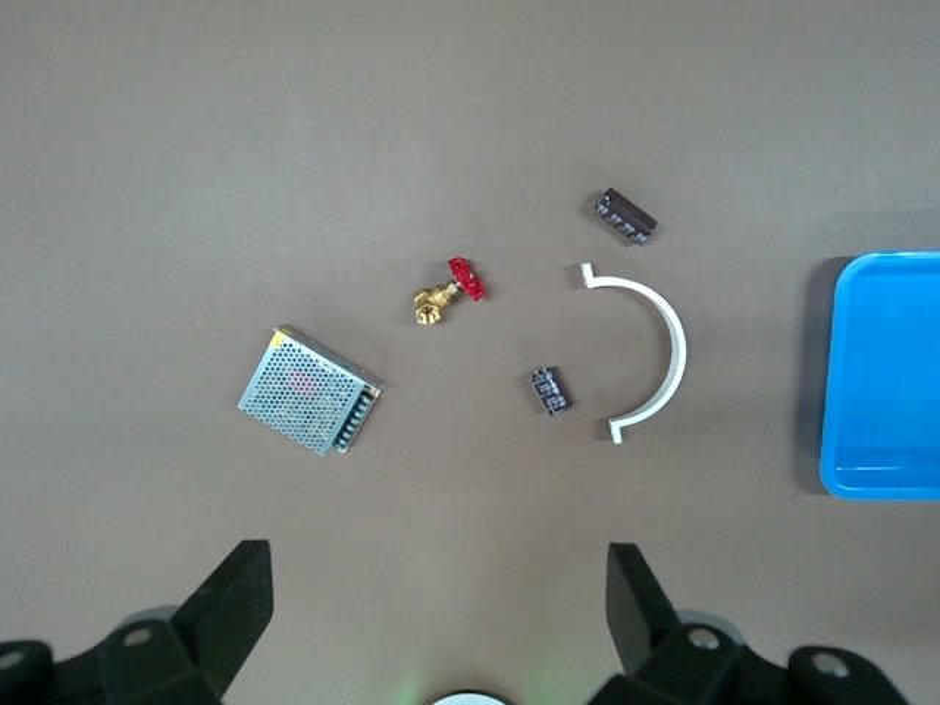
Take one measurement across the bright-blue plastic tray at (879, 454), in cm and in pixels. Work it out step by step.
Real span ≈ 26.2 cm
Edge pixels: (880, 253), (880, 498)
Apparent span = 498 - 253 = 245 px
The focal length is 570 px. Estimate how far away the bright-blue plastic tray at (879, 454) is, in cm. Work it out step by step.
Distance = focal length × real span / apparent span = 570 × 26.2 / 245 = 61.0 cm
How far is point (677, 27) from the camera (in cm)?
56.7
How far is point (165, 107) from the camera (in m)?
0.602
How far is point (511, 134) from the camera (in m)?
0.592
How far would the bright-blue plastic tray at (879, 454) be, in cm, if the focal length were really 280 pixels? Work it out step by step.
Distance = focal length × real span / apparent span = 280 × 26.2 / 245 = 29.9 cm
